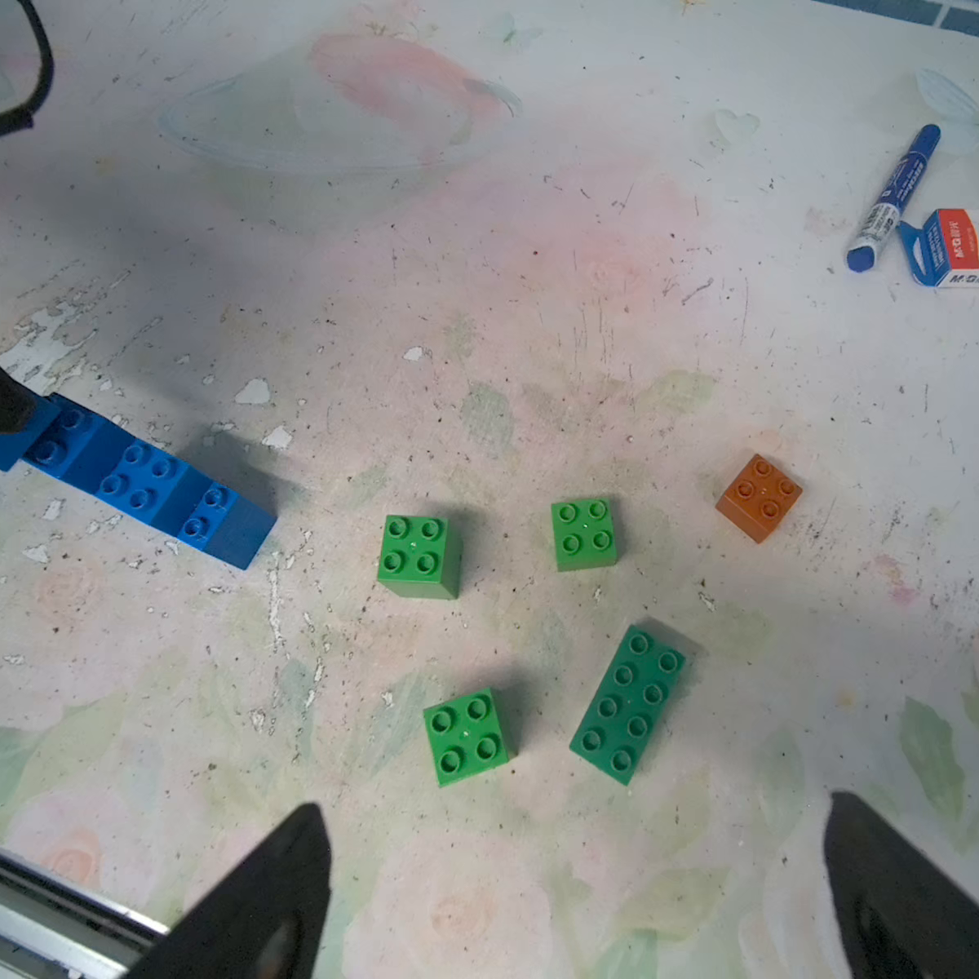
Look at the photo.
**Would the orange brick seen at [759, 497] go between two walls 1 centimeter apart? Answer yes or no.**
no

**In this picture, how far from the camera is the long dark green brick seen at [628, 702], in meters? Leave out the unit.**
0.263

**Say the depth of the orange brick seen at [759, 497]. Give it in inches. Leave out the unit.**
11.6

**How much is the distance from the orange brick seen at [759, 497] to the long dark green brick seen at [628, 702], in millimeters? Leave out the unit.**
122

